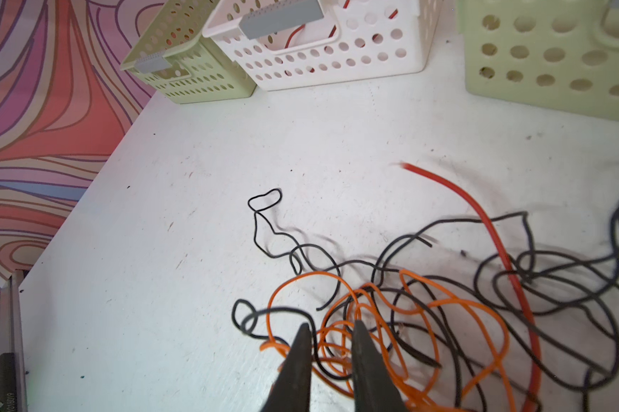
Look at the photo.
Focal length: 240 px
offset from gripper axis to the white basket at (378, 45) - right: 42 mm, then up: 103 mm
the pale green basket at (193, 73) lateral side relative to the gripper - left
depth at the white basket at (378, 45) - 186 mm
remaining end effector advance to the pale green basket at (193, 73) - 272 mm
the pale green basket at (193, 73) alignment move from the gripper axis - left: 164 mm, then up: 83 mm
